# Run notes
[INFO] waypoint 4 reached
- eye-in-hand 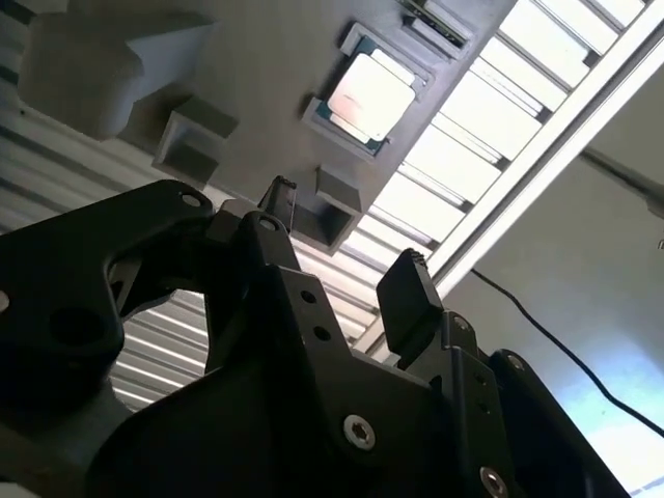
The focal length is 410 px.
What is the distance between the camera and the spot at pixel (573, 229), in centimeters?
86.0 centimetres

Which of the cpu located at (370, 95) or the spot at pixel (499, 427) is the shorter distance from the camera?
The spot at pixel (499, 427)

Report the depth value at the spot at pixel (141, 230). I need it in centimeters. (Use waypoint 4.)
8.5 centimetres

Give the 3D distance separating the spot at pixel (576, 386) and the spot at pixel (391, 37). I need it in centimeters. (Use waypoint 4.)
184.3 centimetres

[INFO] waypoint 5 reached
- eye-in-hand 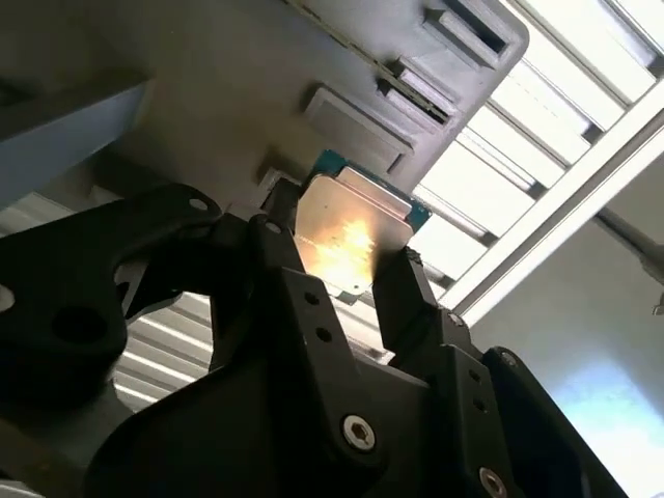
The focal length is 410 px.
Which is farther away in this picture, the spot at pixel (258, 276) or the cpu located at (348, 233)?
The cpu located at (348, 233)

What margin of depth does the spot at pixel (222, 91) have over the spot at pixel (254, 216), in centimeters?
8.6 centimetres

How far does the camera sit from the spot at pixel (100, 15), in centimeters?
18.5 centimetres

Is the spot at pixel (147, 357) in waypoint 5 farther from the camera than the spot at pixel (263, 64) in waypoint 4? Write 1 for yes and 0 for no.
1

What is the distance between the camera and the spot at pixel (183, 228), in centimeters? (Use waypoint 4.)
9.5 centimetres

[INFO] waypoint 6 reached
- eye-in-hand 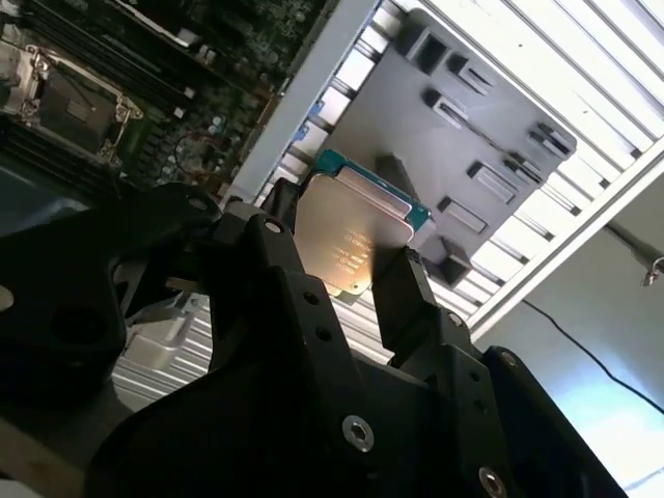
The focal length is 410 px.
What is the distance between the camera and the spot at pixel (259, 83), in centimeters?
36.7 centimetres

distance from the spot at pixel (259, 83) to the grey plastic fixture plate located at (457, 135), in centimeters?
19.8 centimetres

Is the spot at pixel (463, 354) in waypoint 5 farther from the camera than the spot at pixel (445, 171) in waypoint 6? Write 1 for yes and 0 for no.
0

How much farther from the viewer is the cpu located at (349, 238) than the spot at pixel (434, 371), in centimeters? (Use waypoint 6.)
4.9 centimetres

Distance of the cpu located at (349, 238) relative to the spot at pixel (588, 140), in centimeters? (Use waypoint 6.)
39.8 centimetres

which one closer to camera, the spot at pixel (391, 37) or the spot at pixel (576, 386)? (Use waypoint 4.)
The spot at pixel (391, 37)

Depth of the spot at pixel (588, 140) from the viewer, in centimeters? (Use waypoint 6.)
42.4 centimetres

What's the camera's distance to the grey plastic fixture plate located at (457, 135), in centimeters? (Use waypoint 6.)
41.1 centimetres

